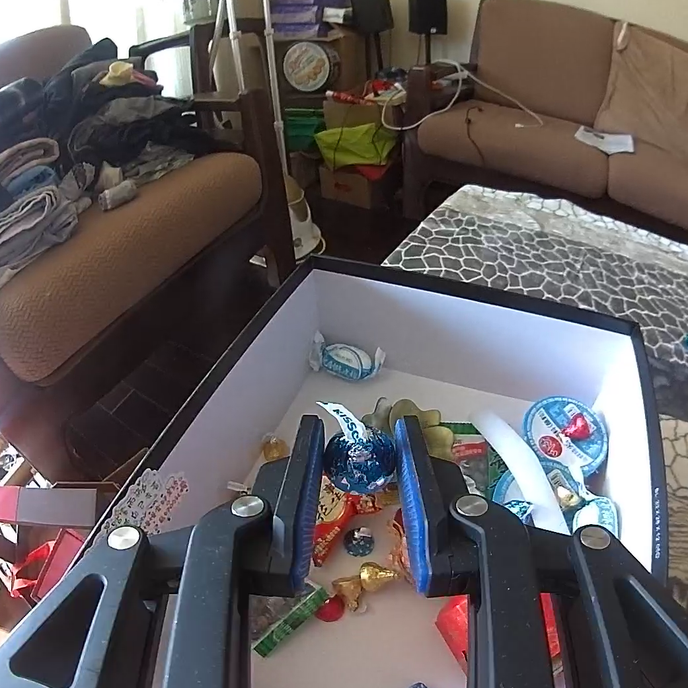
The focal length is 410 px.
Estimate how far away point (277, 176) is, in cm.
97.5
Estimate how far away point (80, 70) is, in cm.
62.3
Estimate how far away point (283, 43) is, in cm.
152.0
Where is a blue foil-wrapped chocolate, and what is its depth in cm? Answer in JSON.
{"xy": [361, 454], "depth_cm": 10.3}
